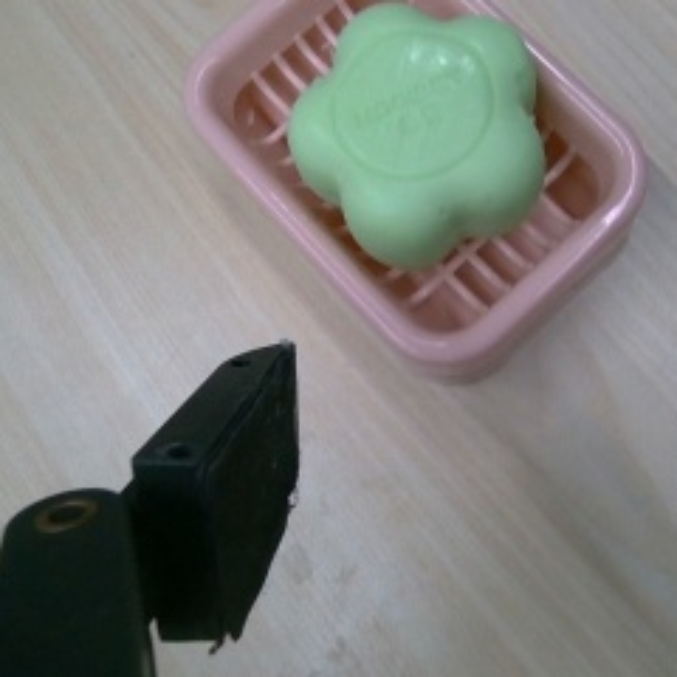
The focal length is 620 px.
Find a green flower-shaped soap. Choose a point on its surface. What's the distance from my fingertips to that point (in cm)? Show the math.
Where the fingertips would meet: pixel (479, 373), depth ≈ 11.2 cm
Green flower-shaped soap: pixel (413, 133), depth ≈ 14.4 cm
Ahead = object depth - fingertip depth = 14.4 - 11.2 = 3.2 cm
Right of the fingertips ≈ -1.3 cm
Down from the fingertips ≈ -5.5 cm
Total distance = √(ahead² + right² + down²) = √(3.2² + (-1.3)² + (-5.5)²) = 6.5 cm
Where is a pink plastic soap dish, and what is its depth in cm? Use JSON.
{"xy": [455, 311], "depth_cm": 17.6}
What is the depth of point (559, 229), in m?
0.174
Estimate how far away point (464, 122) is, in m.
0.144
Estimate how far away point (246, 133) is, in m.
0.179
